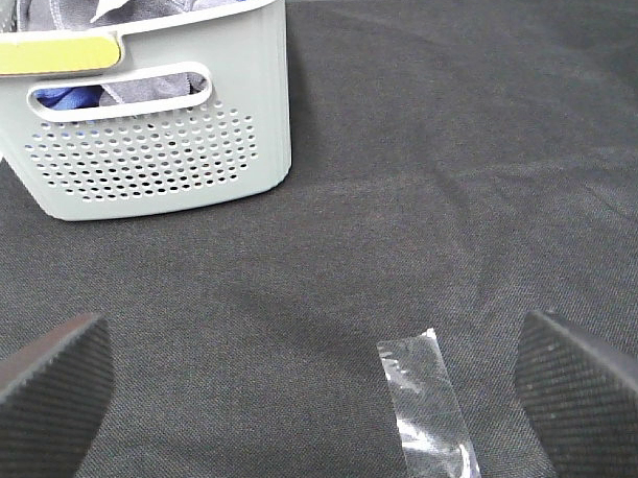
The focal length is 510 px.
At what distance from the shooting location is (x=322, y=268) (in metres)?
0.424

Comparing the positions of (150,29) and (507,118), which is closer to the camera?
(150,29)

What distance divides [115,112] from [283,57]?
0.128 meters

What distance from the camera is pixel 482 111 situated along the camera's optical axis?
1.759 ft

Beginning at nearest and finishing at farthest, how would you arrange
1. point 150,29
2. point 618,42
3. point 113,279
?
point 150,29
point 113,279
point 618,42

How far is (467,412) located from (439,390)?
0.87 inches

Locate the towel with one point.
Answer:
[149,88]

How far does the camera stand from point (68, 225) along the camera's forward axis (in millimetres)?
458

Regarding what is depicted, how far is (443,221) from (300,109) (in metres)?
0.202

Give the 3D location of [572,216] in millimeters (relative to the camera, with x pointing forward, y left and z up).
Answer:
(449, -219, 20)

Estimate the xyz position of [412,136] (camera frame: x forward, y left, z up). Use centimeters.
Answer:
(51.6, -9.5, 10.4)

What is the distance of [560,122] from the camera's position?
52.2 cm

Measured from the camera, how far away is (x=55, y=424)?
98 millimetres

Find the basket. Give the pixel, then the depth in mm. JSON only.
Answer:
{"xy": [149, 163], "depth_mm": 406}

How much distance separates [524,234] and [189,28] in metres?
0.310

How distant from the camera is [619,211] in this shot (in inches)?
17.77

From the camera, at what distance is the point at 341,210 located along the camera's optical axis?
0.461 m

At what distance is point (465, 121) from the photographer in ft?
1.729

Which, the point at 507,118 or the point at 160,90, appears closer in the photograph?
the point at 160,90
